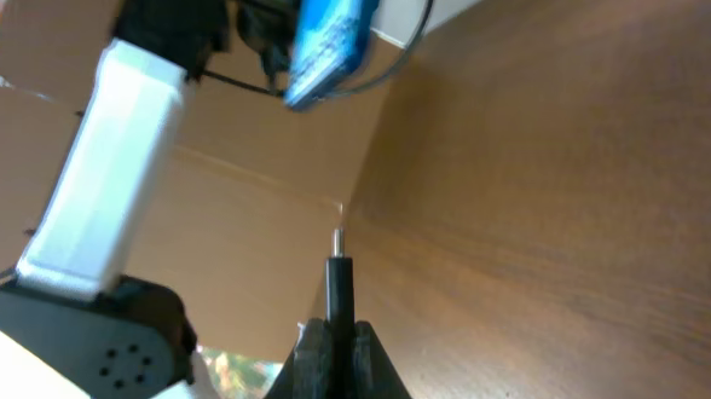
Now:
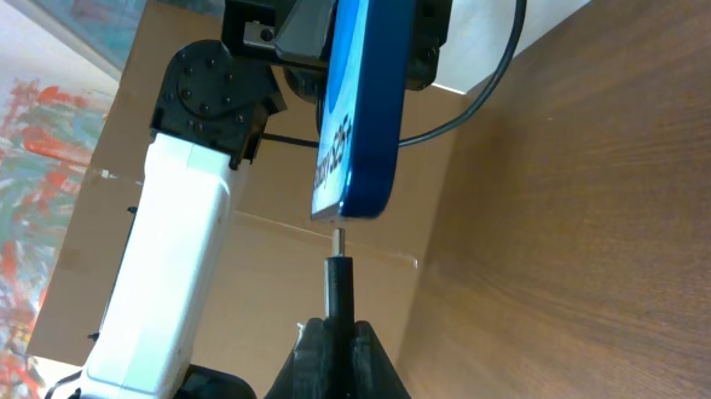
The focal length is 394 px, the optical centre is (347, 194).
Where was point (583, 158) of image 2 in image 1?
[502, 118]
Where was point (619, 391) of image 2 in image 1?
[503, 313]
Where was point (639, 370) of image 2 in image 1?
[520, 296]
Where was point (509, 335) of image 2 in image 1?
[420, 271]
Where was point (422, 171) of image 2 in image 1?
[355, 118]
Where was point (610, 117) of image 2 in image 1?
[529, 82]
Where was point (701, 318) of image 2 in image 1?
[571, 254]
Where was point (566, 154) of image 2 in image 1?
[488, 112]
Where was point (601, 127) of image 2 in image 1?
[521, 91]
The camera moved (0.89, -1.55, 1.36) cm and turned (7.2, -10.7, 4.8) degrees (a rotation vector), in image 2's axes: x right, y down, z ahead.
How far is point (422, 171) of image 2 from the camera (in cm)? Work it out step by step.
Match in image 1: (355, 118)
Lens distortion: small
Corrected for the turn = (355, 118) rotated by (-7.2, 10.7, -4.8) degrees = (425, 164)
Parallax in y = 164 - 171 = -7 px, too small to triangulate
Estimated depth: about 90.8 cm
